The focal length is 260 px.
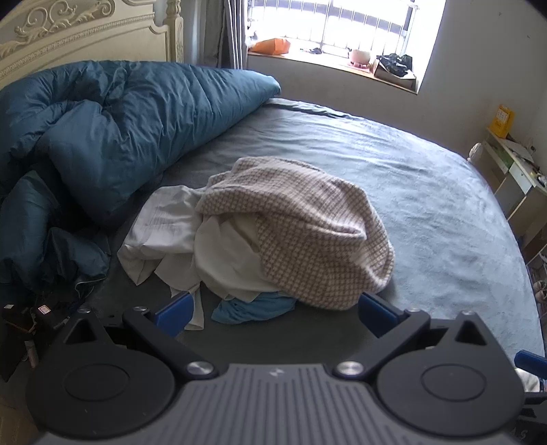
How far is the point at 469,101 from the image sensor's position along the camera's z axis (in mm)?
1399

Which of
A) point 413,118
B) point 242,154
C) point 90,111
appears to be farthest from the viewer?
point 413,118

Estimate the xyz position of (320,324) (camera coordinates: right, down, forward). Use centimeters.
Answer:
(10.4, 20.0, 53.5)

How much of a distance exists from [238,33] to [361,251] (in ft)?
5.919

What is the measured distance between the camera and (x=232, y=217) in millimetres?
583

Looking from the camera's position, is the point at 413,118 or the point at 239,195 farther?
the point at 413,118

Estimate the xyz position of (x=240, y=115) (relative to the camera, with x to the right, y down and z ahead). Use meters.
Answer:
(-0.141, -0.490, 0.971)

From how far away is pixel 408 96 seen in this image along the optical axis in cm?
159.4

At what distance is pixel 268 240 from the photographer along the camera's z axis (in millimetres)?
533

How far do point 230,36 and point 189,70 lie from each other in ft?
2.899

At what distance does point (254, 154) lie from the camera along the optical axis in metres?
0.903

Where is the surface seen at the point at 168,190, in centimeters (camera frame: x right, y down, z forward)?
(-30.6, -12.5, 68.2)

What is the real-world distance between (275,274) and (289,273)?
29mm

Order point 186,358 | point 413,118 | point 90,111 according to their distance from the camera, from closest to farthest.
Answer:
1. point 186,358
2. point 90,111
3. point 413,118

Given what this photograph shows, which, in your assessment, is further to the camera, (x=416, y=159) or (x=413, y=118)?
(x=413, y=118)

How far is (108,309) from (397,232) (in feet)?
2.719

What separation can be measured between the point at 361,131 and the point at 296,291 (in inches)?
38.04

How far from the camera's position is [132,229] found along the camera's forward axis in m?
0.572

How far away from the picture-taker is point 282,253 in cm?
53.2

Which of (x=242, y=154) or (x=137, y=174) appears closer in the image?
(x=137, y=174)

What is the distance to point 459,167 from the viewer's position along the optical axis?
43.22 inches

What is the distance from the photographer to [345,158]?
0.948 m

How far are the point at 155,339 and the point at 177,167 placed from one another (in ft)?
2.744
